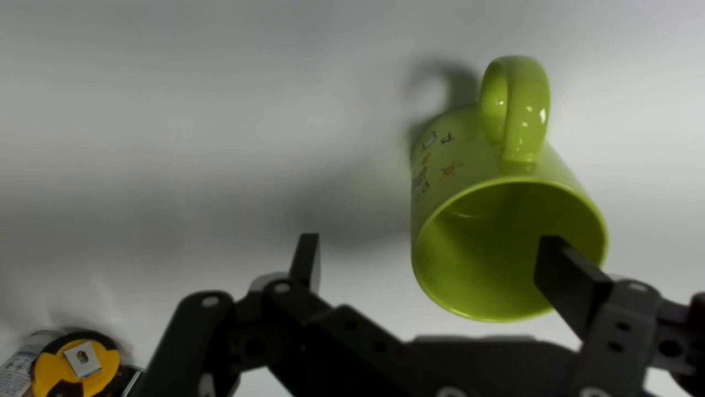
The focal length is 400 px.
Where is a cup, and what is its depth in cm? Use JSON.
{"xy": [498, 193], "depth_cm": 26.8}
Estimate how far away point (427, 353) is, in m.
0.090
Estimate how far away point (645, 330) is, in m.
0.091
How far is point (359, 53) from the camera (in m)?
0.239
